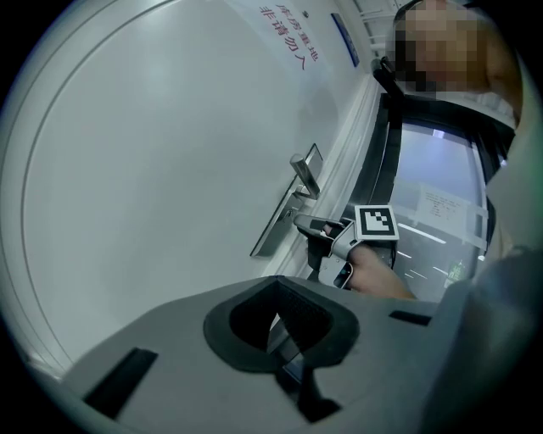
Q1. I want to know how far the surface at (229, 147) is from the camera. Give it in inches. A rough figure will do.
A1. 7 in

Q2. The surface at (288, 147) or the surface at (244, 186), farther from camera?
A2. the surface at (288, 147)

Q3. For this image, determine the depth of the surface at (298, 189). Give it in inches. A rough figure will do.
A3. 12 in

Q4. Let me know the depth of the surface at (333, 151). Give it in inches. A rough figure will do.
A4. 15 in

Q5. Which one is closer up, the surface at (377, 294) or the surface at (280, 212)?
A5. the surface at (377, 294)

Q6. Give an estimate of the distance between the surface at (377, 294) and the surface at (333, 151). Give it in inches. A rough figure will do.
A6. 16 in

